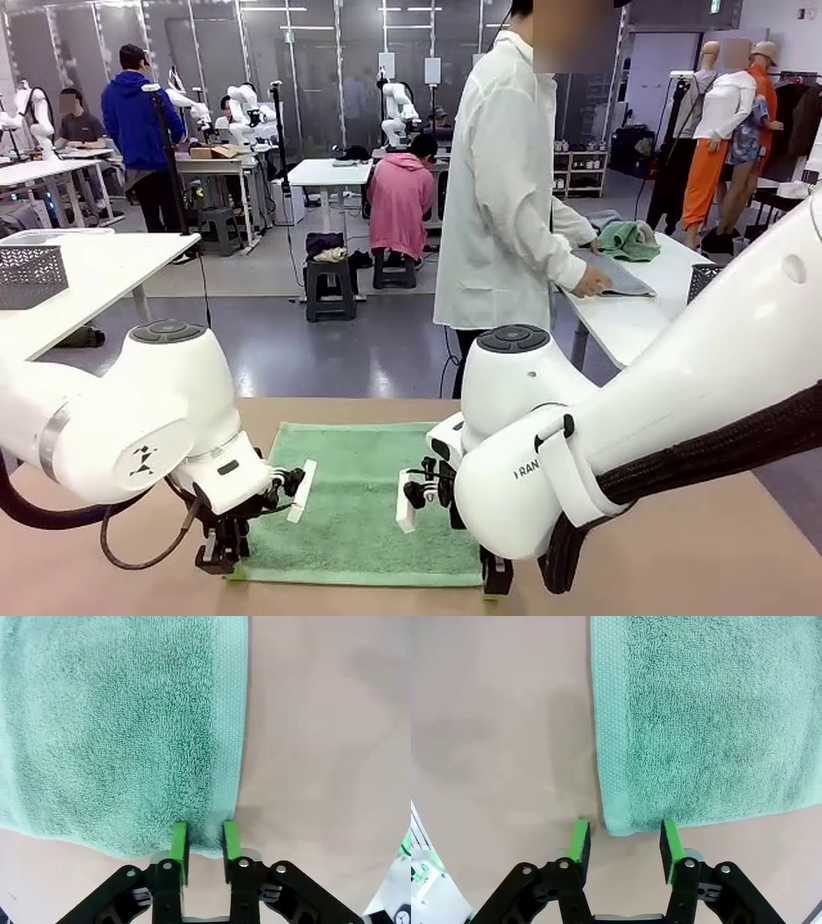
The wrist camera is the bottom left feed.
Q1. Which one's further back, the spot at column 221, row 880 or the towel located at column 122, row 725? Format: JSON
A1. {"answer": "spot at column 221, row 880"}

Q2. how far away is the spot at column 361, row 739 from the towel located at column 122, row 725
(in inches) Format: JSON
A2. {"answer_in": 6.0}

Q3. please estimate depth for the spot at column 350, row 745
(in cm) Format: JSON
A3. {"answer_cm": 13.0}

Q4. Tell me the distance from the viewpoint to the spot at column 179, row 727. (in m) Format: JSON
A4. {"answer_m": 0.134}

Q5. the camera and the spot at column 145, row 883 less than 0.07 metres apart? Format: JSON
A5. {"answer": false}

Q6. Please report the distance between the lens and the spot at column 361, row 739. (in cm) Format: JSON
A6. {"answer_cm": 12.8}

